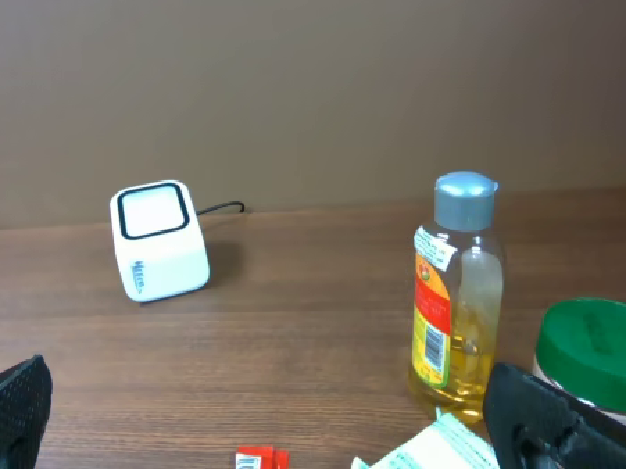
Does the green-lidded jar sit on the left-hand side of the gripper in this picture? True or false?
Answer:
false
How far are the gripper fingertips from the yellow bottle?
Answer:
about 20.6 centimetres
